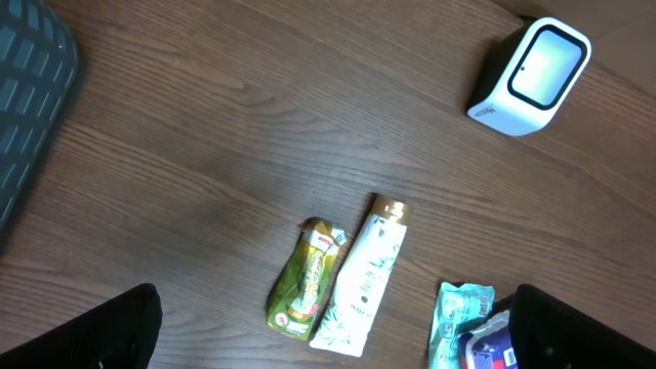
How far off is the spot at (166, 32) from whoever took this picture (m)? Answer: approx. 0.387 meters
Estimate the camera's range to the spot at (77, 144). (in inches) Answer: approx. 14.7 inches
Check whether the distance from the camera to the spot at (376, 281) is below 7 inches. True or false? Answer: false
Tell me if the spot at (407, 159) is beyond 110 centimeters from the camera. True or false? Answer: false
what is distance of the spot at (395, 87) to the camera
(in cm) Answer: approx. 44.1 centimeters
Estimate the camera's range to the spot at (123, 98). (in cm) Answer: approx. 38.1 centimeters
